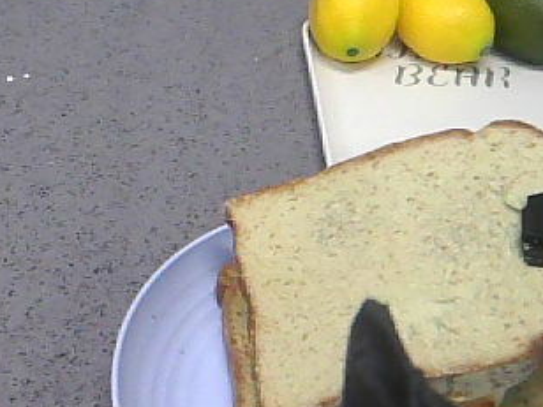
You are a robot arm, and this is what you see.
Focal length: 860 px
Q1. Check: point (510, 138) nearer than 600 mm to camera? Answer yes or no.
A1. yes

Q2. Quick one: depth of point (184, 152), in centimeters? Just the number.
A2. 52.3

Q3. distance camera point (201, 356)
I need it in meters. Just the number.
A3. 0.387

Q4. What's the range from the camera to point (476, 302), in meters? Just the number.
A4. 0.334

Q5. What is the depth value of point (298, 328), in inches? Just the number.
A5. 13.7

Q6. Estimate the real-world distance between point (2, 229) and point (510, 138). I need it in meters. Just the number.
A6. 0.257

